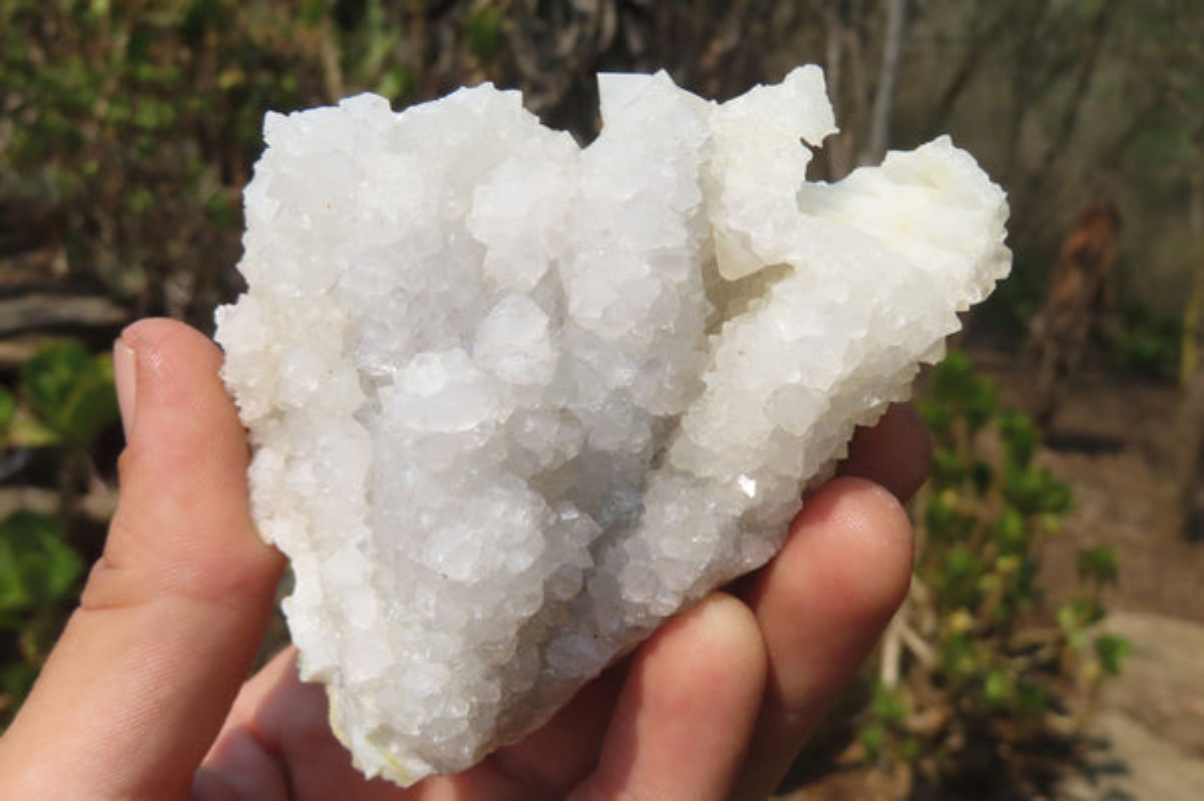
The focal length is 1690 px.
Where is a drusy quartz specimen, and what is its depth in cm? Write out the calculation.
Position in the image: (560, 374)
Opposite edges: (289, 555), (946, 139)
Apparent size = √((946 - 289)² + (555 - 139)²) = 778 px
True size ≈ 10.1 cm
Depth = focal length × true size / apparent size = 1690 × 10.1 / 778 = 21.9 cm
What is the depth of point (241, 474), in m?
0.23
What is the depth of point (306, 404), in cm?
22.9
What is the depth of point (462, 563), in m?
0.21
